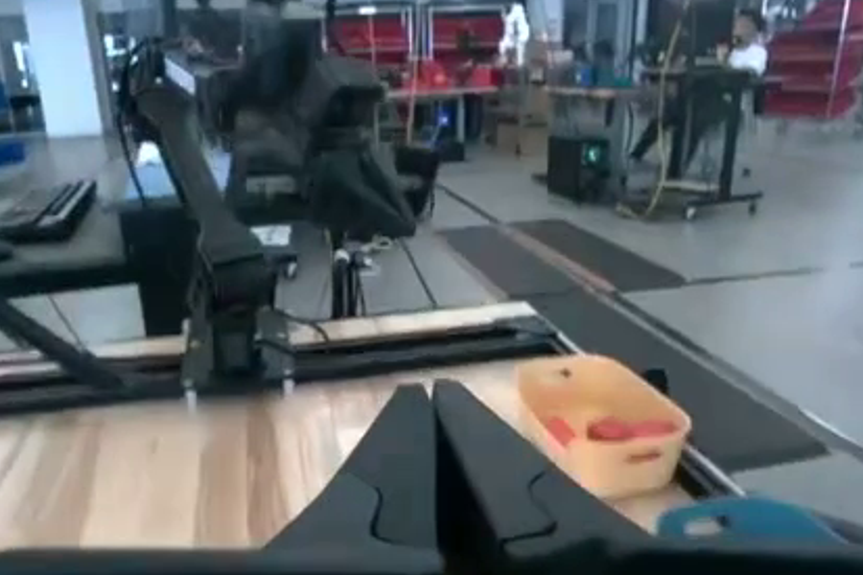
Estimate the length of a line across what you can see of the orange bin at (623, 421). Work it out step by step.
Actual size ≈ 16.7 cm
Edge pixels: (523, 366), (672, 477)
Apparent size = √((672 - 523)² + (477 - 366)²) = 186 px
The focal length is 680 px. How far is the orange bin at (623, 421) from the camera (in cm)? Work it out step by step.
Depth = focal length × actual size / apparent size = 680 × 16.7 / 186 = 61.1 cm
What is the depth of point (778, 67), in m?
4.92
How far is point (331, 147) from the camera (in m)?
0.50
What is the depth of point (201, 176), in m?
0.76
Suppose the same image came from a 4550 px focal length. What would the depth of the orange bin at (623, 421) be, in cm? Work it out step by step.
Depth = focal length × actual size / apparent size = 4550 × 16.7 / 186 = 408.5 cm
